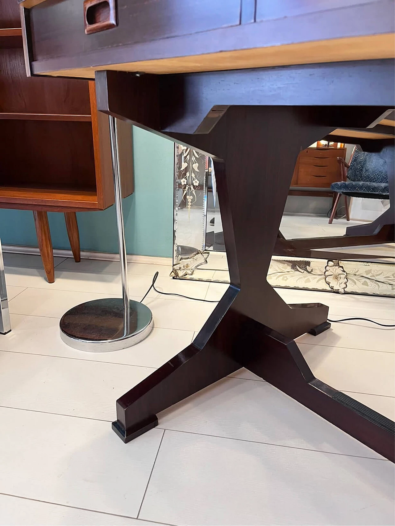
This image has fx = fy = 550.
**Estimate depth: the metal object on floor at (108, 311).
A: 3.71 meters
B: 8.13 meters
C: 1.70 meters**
C

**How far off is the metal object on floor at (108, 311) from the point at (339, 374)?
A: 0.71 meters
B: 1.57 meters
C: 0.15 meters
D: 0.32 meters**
A

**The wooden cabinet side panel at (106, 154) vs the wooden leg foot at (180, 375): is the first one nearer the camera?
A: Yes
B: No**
B

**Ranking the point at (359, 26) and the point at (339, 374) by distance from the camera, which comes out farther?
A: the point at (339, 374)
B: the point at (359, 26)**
A

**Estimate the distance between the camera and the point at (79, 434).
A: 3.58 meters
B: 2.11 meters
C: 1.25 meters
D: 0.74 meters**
C

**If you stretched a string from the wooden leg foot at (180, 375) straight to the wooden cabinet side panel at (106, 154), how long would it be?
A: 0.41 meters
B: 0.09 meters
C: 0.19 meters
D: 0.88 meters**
D

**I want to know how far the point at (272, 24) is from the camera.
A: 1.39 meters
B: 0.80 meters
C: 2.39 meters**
B

